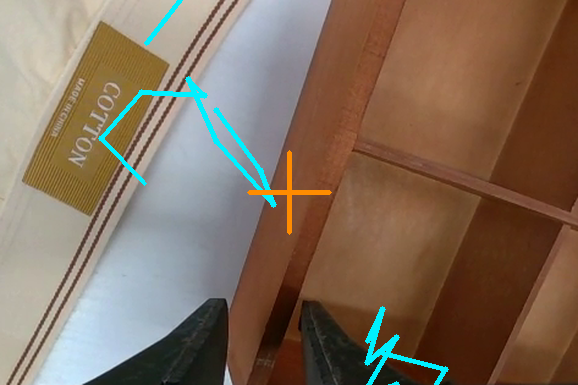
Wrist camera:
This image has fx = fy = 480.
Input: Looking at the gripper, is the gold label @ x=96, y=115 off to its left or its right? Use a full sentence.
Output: To center on the gold label @ x=96, y=115, the arm must translate left.
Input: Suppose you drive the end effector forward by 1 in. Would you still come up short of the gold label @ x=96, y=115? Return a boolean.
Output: True
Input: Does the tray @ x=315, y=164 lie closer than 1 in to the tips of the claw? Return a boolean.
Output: False
